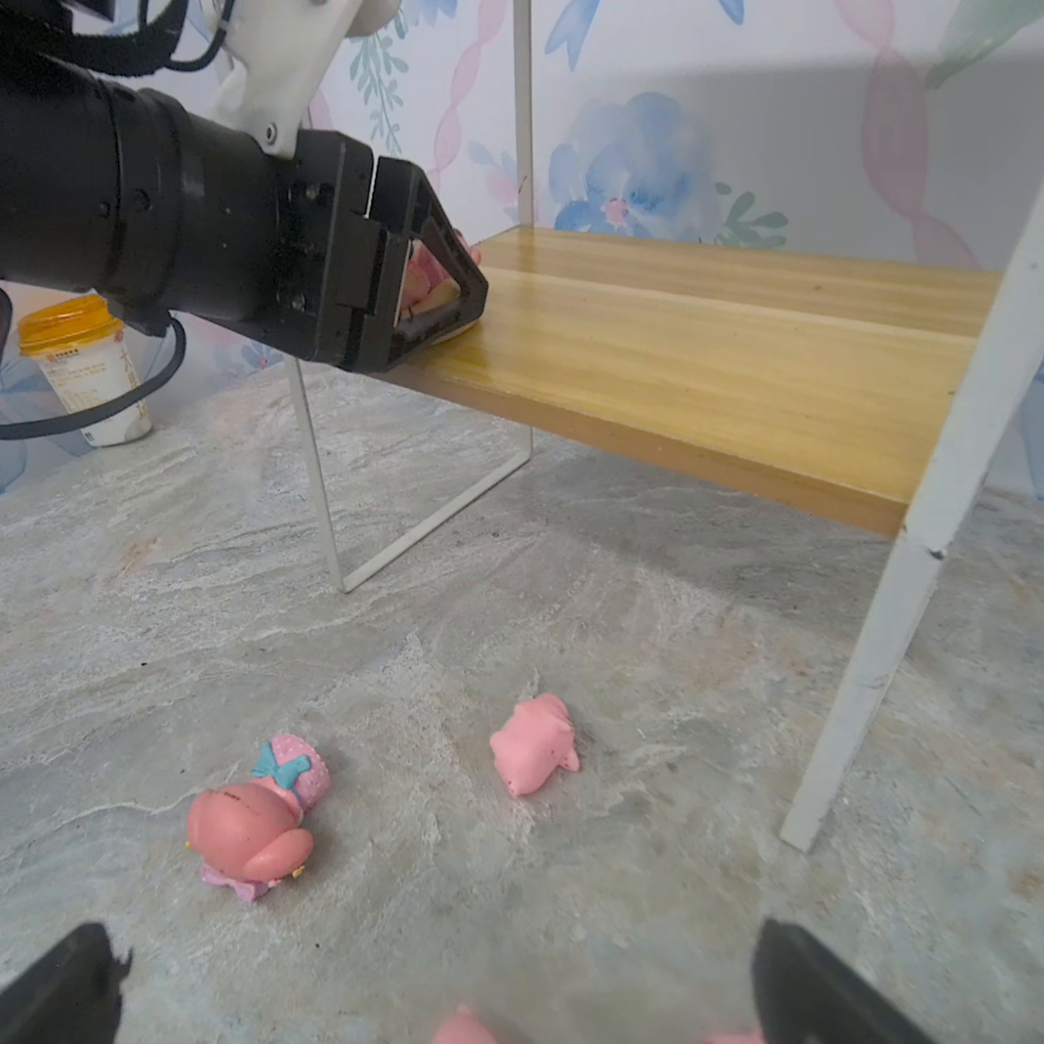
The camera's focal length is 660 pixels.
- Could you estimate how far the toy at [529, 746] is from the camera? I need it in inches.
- 11.7 inches.
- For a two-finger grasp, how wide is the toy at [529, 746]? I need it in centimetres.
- 3.8 centimetres.
